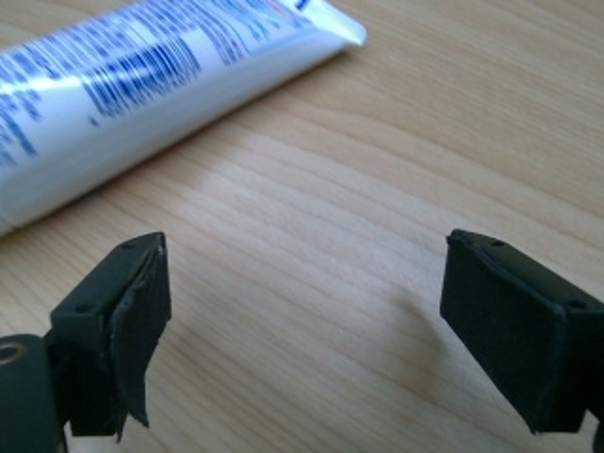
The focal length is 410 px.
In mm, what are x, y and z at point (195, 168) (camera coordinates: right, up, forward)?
(-34, 18, 129)

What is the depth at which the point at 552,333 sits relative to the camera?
0.065 m

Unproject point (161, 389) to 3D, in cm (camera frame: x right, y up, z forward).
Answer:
(-3.6, -4.2, 10.2)

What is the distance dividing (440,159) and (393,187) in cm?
2.0

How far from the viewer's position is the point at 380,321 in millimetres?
114

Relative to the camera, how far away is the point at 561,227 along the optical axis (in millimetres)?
130

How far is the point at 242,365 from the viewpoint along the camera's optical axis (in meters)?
0.106

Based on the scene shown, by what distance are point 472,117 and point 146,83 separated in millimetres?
108

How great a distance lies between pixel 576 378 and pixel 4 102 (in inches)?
4.91

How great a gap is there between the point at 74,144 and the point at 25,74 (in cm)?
1.9

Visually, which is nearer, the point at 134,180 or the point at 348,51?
the point at 134,180

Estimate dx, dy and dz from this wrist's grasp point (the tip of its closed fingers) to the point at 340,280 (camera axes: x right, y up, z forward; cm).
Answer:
(1.1, -0.9, 0.5)

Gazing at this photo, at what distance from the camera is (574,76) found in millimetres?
158

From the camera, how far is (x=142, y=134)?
0.111 meters

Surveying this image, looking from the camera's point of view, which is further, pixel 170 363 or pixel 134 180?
pixel 134 180

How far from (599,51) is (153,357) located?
19.2cm

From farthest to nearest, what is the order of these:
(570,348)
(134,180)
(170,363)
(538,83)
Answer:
(538,83) → (134,180) → (170,363) → (570,348)

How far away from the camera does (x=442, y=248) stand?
0.408 ft

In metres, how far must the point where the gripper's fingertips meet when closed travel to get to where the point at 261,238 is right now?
0.015

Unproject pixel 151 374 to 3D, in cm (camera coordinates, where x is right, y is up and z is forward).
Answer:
(-3.9, -3.8, 10.3)

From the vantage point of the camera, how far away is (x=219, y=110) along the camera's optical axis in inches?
5.05

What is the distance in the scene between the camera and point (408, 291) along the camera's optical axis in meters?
0.118

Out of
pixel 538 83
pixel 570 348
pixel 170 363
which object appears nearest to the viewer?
pixel 570 348

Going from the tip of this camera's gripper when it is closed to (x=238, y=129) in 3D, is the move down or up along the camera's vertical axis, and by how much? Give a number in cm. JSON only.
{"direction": "up", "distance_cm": 3.9}

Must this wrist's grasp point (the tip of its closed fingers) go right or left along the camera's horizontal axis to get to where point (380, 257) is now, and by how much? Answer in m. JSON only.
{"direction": "right", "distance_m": 0.022}

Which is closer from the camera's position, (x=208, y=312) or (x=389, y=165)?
(x=208, y=312)

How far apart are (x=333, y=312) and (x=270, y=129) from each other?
64 millimetres
